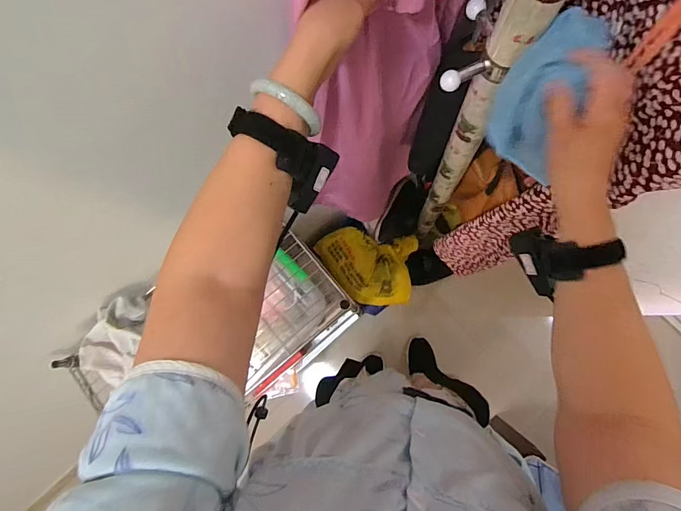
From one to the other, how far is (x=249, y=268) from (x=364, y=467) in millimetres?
171

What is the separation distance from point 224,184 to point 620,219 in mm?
983

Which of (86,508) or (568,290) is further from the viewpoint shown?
(568,290)

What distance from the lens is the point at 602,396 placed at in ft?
1.158

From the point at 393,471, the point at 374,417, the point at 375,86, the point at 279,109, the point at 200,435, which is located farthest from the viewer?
the point at 375,86

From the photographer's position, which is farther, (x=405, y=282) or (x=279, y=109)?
(x=405, y=282)

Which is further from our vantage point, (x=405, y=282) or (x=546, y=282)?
(x=405, y=282)

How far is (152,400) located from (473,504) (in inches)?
9.18

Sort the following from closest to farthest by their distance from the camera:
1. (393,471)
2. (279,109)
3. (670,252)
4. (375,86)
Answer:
(393,471)
(279,109)
(375,86)
(670,252)

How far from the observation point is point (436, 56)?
0.562 m

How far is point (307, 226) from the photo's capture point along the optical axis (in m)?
1.105

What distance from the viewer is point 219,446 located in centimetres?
23.7

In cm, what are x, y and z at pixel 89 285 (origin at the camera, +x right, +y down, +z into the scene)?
(-47.3, 5.6, 74.5)

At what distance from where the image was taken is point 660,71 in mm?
358

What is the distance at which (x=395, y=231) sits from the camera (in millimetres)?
1228

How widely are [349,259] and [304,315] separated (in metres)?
0.417

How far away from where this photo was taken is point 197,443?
0.751 ft

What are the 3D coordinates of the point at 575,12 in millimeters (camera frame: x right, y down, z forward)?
(224, -233, 378)

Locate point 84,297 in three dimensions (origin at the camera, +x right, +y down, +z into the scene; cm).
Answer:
(-48.0, 7.8, 74.3)

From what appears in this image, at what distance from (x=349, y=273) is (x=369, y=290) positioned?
73mm

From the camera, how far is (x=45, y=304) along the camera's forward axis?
2.190ft

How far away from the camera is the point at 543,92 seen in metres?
0.380

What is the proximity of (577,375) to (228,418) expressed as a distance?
31.4 cm
